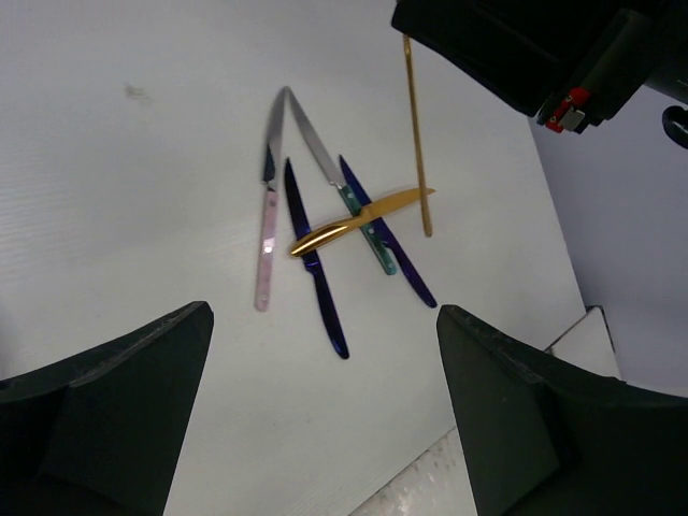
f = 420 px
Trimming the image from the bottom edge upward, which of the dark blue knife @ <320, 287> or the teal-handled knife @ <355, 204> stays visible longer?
the teal-handled knife
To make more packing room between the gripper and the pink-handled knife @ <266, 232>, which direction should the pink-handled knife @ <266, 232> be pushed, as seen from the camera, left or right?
left
